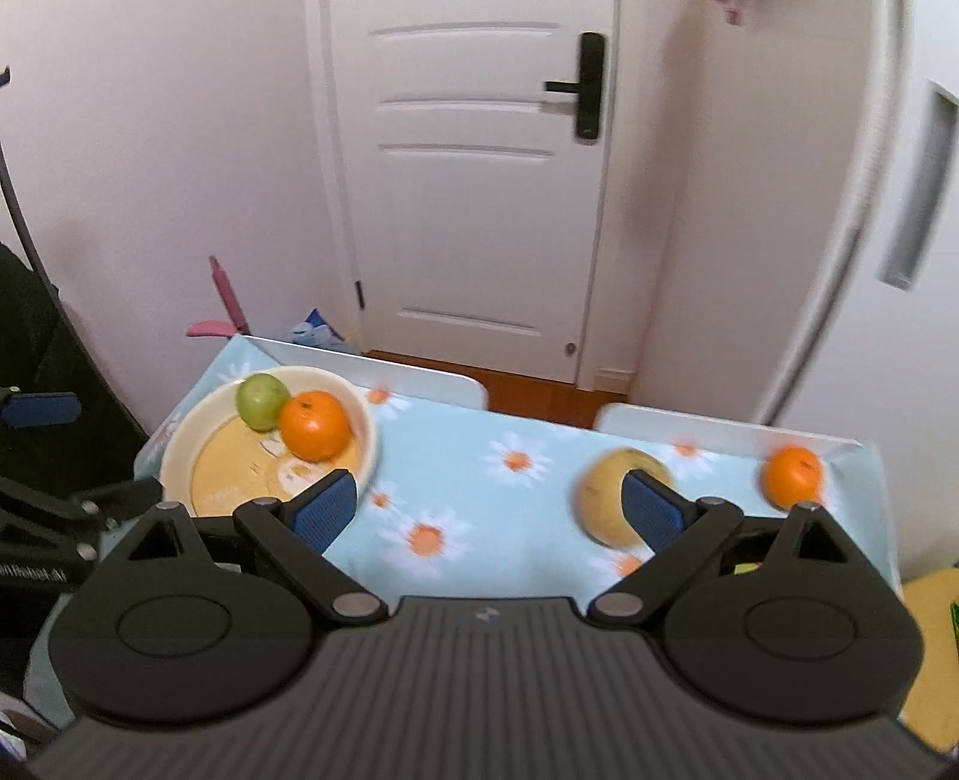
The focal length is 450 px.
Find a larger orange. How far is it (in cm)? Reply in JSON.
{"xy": [314, 423], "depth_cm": 34.1}
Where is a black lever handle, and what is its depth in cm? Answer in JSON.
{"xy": [587, 87], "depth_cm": 90.3}
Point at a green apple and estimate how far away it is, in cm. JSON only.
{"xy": [261, 393], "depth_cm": 36.4}
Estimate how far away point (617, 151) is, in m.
1.004
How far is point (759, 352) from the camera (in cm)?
44.4
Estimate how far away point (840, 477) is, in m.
0.317
